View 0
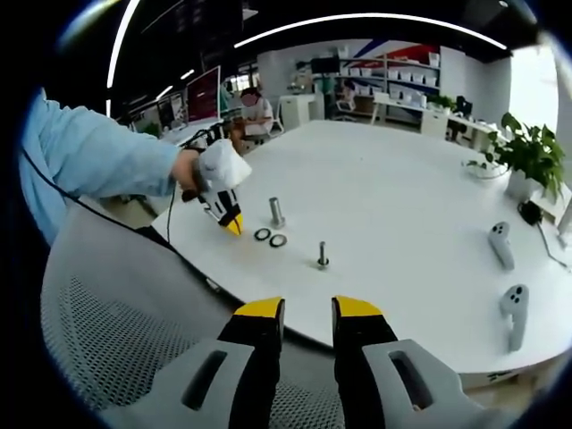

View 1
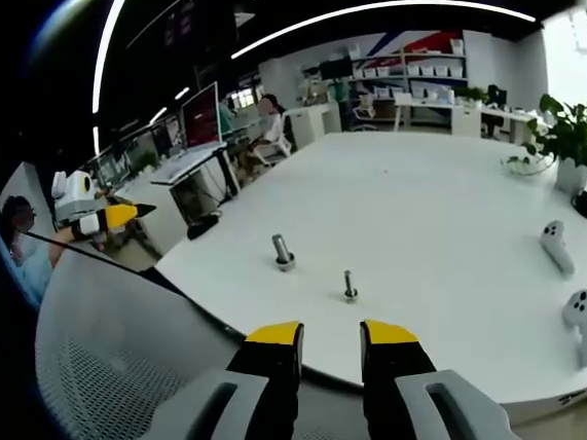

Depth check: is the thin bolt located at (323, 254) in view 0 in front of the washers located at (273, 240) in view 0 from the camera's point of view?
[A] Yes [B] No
A
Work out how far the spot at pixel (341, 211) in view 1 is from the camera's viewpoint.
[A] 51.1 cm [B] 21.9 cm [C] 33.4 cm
A
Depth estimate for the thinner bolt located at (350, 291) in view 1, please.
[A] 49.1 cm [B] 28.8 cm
B
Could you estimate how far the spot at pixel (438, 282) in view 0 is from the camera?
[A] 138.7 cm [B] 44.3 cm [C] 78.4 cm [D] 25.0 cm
D
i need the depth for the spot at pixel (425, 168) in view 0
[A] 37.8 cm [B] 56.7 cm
B
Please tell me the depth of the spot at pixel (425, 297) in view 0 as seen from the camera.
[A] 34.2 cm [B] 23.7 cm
B
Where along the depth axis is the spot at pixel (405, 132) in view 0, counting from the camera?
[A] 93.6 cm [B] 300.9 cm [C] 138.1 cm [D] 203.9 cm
A
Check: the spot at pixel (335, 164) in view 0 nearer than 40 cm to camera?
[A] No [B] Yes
A
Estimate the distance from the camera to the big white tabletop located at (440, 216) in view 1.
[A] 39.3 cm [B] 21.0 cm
A
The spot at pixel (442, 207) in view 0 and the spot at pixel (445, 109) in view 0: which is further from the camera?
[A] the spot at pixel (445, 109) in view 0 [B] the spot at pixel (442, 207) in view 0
A
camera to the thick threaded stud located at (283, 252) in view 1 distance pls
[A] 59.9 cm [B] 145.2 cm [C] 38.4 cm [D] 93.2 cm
C
